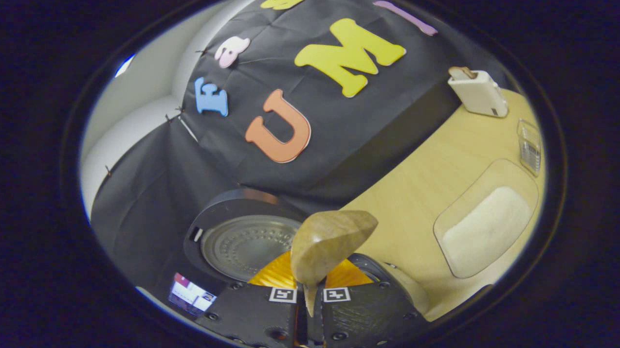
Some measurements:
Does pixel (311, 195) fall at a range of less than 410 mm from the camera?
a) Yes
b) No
b
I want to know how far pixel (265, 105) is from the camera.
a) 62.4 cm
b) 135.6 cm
a
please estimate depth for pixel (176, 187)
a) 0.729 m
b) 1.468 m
a
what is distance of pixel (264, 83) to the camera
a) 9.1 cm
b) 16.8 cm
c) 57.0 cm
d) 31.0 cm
c
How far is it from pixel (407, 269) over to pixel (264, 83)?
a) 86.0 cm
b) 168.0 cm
a
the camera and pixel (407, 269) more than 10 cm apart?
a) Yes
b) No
a
